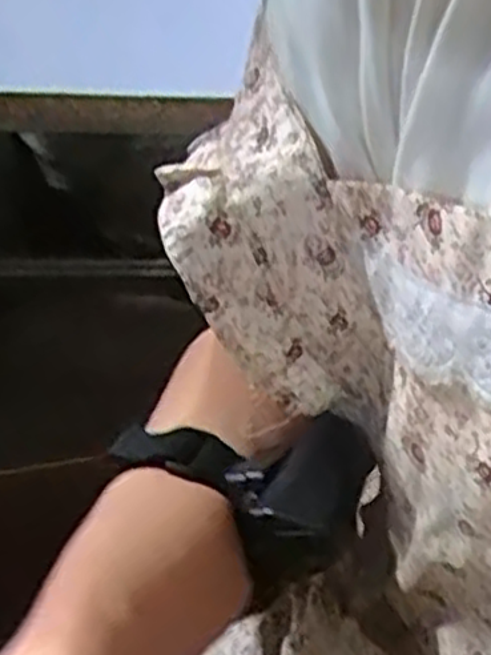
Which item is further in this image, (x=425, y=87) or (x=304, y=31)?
(x=304, y=31)

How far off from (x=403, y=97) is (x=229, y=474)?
158mm

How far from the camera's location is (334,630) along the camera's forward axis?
369 millimetres

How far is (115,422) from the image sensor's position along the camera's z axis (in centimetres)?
136.4

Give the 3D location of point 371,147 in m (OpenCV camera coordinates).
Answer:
(0.036, -0.051, 0.261)

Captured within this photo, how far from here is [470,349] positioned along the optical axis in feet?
0.78

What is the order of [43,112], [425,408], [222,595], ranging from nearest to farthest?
[425,408] < [222,595] < [43,112]

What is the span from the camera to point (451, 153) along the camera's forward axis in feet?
0.79

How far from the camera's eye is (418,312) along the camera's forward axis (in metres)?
0.25

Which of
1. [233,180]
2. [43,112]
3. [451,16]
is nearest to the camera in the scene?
[451,16]

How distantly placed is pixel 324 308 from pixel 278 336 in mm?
19

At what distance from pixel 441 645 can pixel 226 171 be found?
18.5 centimetres

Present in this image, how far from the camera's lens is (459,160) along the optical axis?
0.24 meters

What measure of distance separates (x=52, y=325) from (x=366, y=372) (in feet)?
3.06

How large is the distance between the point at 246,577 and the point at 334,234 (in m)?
0.14

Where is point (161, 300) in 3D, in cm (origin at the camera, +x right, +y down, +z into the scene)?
(-12.4, -3.8, 136.0)

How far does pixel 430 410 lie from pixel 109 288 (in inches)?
40.50

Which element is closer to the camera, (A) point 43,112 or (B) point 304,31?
(B) point 304,31

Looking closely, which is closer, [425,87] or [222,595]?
[425,87]

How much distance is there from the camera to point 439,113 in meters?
0.24

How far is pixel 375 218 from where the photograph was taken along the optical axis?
0.868 ft

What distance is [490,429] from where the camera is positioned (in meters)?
0.24

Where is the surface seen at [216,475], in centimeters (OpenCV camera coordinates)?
(-1.1, 5.8, 34.4)
